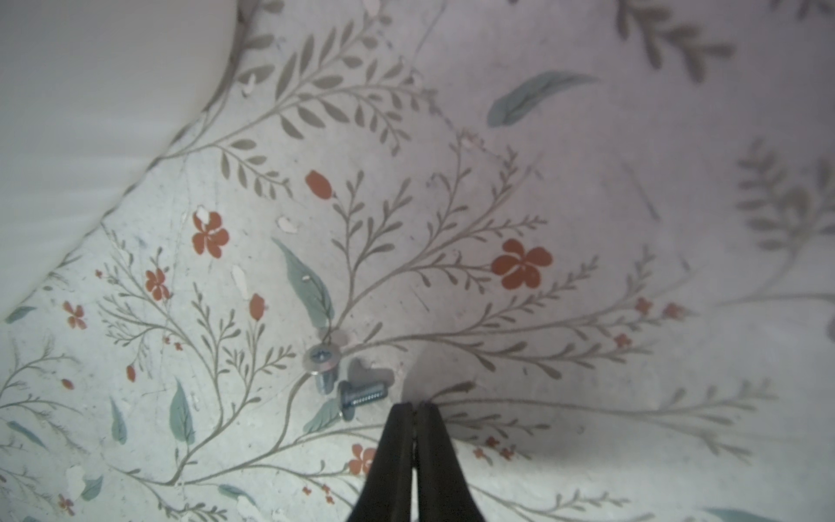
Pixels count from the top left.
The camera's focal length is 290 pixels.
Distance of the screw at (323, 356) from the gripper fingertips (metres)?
0.038 m
